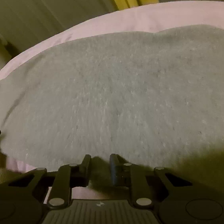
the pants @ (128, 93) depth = 0.15 m
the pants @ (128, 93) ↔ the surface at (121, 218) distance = 0.12 m
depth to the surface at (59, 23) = 1.11 m
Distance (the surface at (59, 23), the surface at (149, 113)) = 1.36 m
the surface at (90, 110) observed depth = 0.16 m
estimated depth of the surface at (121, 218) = 0.04 m
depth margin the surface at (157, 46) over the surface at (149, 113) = 0.03 m
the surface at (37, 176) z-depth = 0.07 m
